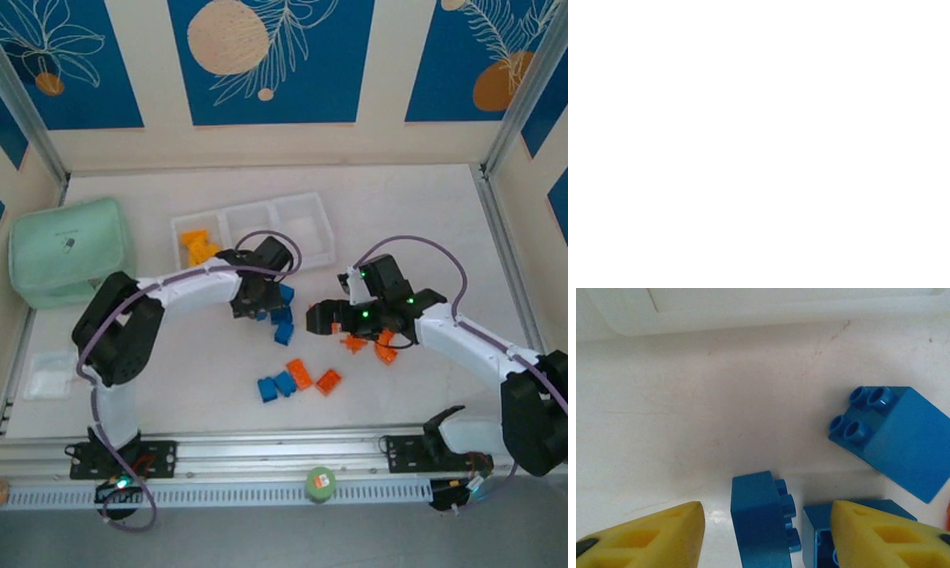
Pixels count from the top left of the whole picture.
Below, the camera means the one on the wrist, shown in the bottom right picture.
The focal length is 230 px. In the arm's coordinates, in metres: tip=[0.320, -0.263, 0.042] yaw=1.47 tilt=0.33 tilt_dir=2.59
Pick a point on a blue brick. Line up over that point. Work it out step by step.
Blue brick: at (760, 524)
Going straight down, the gripper lands at: (767, 513)
Error right in the image ≈ -0.003 m
Error up in the image ≈ 0.001 m
Image right, in the arm's axes = (cos(yaw), sin(yaw)) = (cos(1.47), sin(1.47)) = (0.101, 0.995)
Image up, in the arm's axes = (-sin(yaw), cos(yaw)) = (-0.995, 0.101)
Move = error right * image right + error up * image up = -0.003 * (0.101, 0.995) + 0.001 * (-0.995, 0.101) = (-0.001, -0.003) m
Target = tip + move = (0.320, -0.263) + (-0.001, -0.003) = (0.319, -0.266) m
Distance to move = sqrt((-0.001)^2 + (-0.003)^2) = 0.003 m
Lined up before the move (within 0.02 m)? 0.003 < 0.02, so yes
